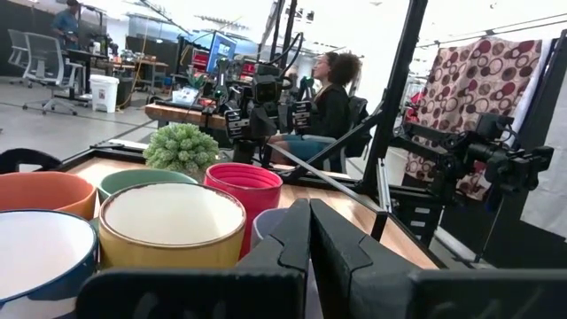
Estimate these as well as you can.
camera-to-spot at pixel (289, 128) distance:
0.582 m
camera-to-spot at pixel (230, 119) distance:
0.576 m
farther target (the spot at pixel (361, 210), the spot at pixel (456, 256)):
The spot at pixel (456, 256)
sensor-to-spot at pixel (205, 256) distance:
0.165 m
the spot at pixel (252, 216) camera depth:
0.291 m
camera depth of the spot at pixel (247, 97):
0.650 m
